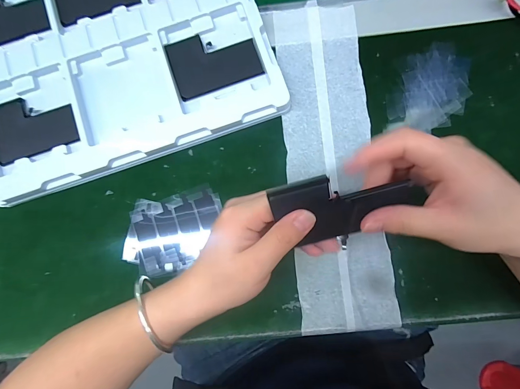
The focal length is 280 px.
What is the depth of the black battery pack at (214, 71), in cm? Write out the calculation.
Edges: (172, 75), (255, 46)
Real span ~ 9.2 cm
Span in the image = sqrt((255 - 172)**2 + (75 - 46)**2) = 88 px
Distance = focal length * real span / span in the image = 280 * 9.2 / 88 = 29.3 cm
